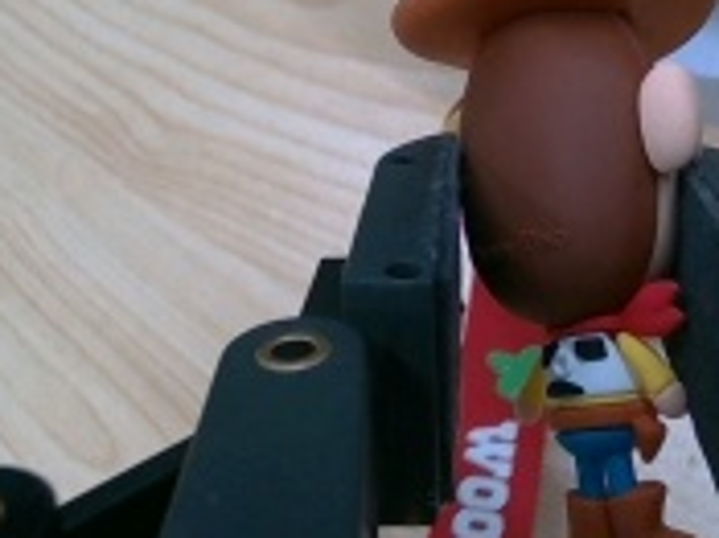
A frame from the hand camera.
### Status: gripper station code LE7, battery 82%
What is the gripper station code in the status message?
LE7

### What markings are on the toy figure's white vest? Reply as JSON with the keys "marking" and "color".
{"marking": "patches", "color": "black"}

### Give the depth of the point at (343,117) relative to the camera. Measure in cm. Use a full sentence.
The point at (343,117) has a depth from the camera of 22.4 cm.

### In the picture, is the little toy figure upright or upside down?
upright

### please estimate depth for the red strap located at (474,511)
Measure in cm. Use a full sentence.
Looking through the camera, the red strap located at (474,511) is about 14.8 cm away.

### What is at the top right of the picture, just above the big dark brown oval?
a brown hat

